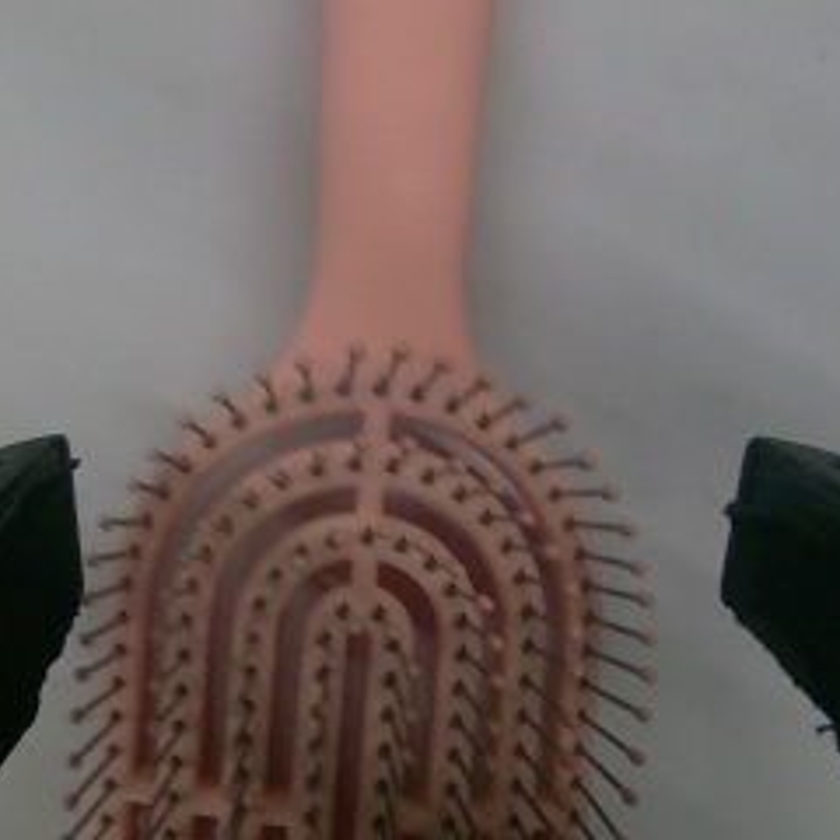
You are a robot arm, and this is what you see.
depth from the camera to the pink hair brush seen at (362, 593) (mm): 101
